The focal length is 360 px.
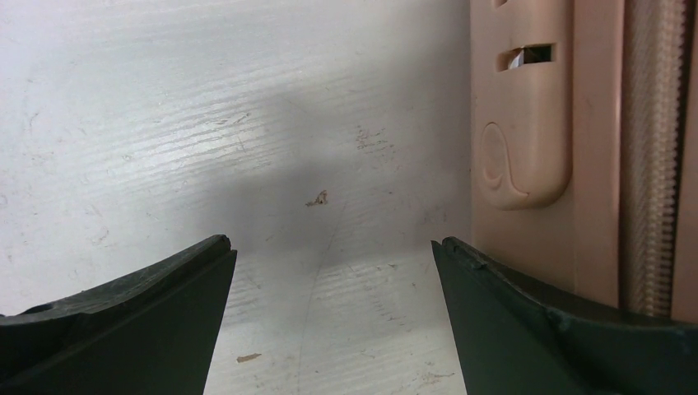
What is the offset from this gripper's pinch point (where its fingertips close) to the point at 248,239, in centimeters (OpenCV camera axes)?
(-4.3, 0.2, 2.5)

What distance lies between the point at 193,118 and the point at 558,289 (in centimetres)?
15.4

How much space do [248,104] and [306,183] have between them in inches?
1.78

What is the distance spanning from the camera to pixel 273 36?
159 mm

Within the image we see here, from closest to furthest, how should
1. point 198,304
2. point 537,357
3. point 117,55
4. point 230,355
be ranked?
1. point 537,357
2. point 198,304
3. point 117,55
4. point 230,355

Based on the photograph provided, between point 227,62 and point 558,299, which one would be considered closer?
point 558,299

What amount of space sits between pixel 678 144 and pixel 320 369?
7.16 inches

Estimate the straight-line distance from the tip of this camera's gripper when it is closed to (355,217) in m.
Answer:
0.035

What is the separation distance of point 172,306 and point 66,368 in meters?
0.036

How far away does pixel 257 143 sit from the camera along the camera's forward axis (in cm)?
16.7

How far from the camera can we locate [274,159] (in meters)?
0.169

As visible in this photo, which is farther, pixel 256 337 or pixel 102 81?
pixel 256 337

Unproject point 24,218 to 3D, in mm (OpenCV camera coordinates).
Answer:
(-143, 7, 156)

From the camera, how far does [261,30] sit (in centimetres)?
15.7

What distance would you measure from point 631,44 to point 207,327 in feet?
0.456

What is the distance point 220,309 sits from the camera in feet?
0.437

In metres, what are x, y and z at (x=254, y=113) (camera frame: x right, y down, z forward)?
(-0.043, -0.041, 0.164)

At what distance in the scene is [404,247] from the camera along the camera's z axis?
7.45 inches

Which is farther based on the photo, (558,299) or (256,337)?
(256,337)

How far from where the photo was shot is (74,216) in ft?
0.523

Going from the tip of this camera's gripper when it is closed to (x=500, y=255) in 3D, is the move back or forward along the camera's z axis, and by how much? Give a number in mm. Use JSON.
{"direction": "back", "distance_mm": 34}

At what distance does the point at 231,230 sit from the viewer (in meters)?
0.173

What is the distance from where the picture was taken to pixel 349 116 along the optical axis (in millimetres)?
171

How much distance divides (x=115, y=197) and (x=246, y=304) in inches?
3.14

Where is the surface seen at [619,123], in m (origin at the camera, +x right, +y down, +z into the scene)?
(0.059, -0.017, 0.076)

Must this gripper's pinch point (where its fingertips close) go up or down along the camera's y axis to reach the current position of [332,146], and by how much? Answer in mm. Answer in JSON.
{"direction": "up", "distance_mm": 44}

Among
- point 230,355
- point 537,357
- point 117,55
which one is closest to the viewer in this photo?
point 537,357
